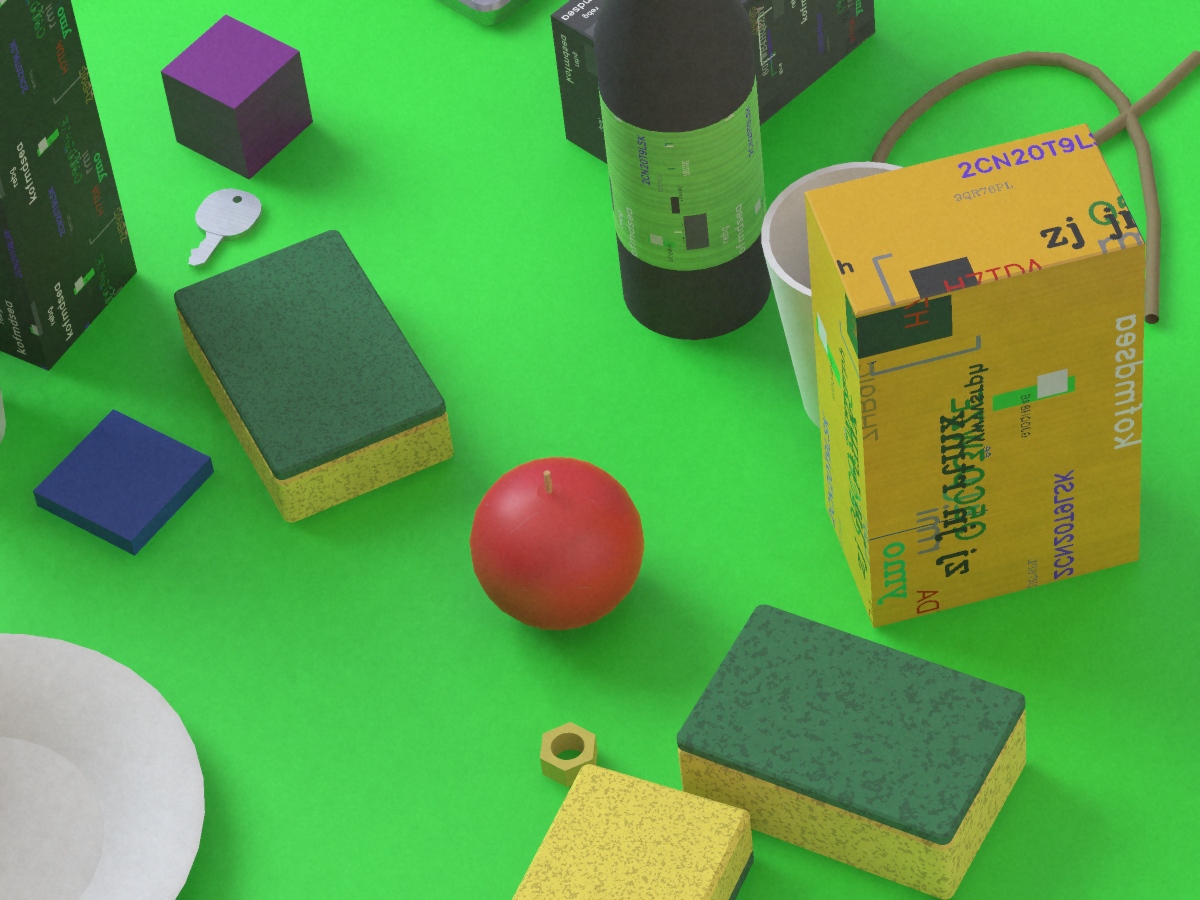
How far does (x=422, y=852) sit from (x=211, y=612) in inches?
5.66

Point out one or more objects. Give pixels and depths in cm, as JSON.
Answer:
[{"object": "nut", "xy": [564, 742], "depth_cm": 149.4}, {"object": "tile", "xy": [123, 482], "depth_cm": 159.1}]

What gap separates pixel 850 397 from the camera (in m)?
1.447

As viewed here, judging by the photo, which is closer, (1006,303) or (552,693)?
(1006,303)

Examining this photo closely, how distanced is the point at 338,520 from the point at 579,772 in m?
0.178

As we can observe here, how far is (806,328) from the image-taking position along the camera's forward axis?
1.534 m

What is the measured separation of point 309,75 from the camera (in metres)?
1.747

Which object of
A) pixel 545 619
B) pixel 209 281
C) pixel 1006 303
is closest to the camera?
pixel 1006 303

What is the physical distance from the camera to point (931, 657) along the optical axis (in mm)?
1512

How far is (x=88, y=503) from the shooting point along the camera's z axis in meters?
1.585

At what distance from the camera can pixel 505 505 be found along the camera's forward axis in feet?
4.934

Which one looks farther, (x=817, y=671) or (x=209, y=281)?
(x=209, y=281)

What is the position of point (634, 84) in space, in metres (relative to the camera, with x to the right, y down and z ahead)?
(0.013, -0.136, 1.528)

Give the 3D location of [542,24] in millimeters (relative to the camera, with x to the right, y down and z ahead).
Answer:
(-25, -182, 1756)

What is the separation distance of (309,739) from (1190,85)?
47.5 cm

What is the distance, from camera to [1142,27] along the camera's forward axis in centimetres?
172.3

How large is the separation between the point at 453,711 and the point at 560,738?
46 millimetres

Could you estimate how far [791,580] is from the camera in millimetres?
1542
